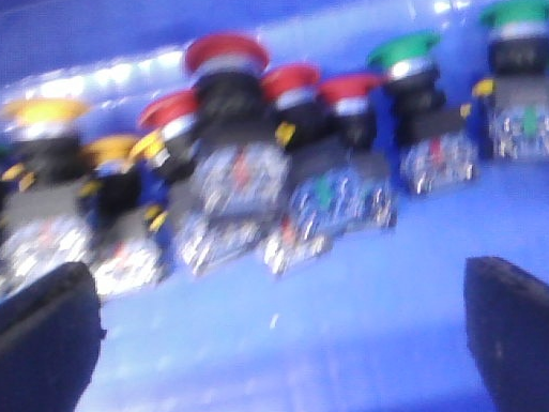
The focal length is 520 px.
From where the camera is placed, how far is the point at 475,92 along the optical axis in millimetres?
264

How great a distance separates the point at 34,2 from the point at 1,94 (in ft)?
0.181

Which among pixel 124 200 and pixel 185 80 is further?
pixel 185 80

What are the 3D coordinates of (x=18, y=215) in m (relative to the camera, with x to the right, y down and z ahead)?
(-0.111, 0.004, 0.231)

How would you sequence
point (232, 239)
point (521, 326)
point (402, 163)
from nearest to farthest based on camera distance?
point (521, 326) < point (232, 239) < point (402, 163)

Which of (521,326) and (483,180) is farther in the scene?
(483,180)

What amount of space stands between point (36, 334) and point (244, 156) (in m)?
0.133

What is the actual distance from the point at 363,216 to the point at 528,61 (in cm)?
10.9

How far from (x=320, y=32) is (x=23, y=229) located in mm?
179

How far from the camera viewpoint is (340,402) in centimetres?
27.8

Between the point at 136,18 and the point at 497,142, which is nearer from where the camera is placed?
the point at 497,142

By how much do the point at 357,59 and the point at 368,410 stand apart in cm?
18.4

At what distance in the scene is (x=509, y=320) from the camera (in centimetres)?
9.2

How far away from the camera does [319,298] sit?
28.0 centimetres

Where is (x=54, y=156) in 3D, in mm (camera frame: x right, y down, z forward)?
(-97, -22, 233)

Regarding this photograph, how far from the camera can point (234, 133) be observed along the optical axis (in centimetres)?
20.9

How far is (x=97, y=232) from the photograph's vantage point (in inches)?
9.78

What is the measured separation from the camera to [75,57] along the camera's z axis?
29.4 centimetres

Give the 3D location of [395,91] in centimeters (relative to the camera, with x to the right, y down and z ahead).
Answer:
(6.0, -5.7, 25.6)

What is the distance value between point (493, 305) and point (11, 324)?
0.080 meters

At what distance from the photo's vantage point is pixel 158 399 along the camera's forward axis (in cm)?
28.6

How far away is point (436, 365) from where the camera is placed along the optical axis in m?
0.273

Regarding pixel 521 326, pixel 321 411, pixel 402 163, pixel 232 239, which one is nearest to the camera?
pixel 521 326
